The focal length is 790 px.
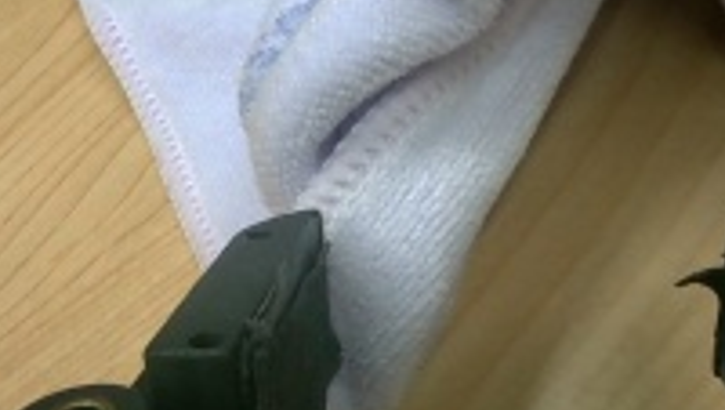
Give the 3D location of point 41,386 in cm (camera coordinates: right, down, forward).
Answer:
(-5.8, 3.3, 15.0)

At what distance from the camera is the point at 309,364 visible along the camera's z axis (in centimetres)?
9.3

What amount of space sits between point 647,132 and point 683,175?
1.1 cm

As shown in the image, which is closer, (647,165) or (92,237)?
(647,165)

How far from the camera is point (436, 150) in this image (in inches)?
4.50

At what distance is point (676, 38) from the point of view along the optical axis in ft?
0.501

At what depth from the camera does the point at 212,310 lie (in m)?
0.082

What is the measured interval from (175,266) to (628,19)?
102 mm

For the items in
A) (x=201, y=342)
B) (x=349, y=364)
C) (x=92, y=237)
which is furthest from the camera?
(x=92, y=237)

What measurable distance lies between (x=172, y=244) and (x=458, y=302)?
59 mm

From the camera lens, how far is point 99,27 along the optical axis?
19.4 centimetres

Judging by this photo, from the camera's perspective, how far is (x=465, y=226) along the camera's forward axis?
110 millimetres

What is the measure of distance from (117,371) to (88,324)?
13 mm

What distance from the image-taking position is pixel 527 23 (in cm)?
12.3

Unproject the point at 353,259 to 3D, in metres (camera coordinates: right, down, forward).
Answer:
(-0.001, 0.008, 0.108)

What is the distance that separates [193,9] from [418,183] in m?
0.097

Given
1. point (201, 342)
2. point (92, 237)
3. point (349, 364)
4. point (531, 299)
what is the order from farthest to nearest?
1. point (92, 237)
2. point (531, 299)
3. point (349, 364)
4. point (201, 342)

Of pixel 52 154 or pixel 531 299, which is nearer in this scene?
pixel 531 299

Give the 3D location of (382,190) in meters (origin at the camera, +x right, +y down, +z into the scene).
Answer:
(0.003, -0.002, 0.111)

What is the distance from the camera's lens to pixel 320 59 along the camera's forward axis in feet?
0.370

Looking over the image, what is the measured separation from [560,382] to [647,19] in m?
0.079

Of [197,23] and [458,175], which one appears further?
[197,23]

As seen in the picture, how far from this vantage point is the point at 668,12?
0.156 meters
